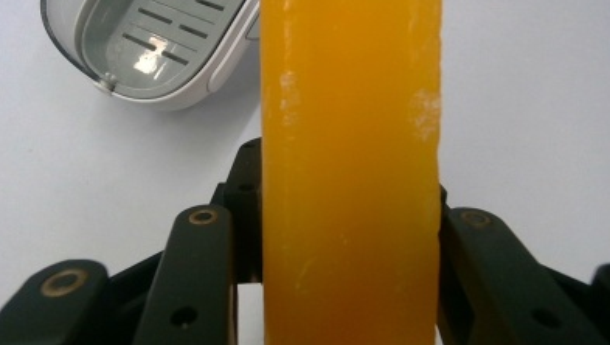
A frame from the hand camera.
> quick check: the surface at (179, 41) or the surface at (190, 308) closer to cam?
the surface at (190, 308)
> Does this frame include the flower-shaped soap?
no
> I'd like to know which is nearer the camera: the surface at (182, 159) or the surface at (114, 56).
the surface at (114, 56)
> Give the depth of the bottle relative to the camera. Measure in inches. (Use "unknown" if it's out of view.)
unknown
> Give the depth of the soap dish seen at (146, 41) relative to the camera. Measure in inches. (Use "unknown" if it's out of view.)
6.9 inches
